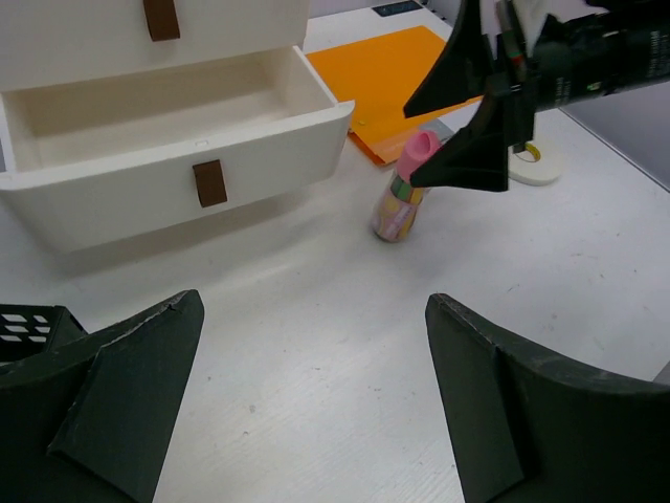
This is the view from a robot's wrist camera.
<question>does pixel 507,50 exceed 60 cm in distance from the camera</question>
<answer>no</answer>
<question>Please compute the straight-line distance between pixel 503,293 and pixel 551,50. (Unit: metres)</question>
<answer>Going straight from pixel 503,293 to pixel 551,50 covers 0.251 m.</answer>
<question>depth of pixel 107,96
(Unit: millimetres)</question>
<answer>Relative to the camera, pixel 107,96 sits at a depth of 365 mm.</answer>
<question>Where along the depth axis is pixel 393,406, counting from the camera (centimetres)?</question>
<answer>Pixel 393,406 lies at roughly 36.4 cm from the camera.</answer>
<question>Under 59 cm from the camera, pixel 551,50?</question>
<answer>yes</answer>
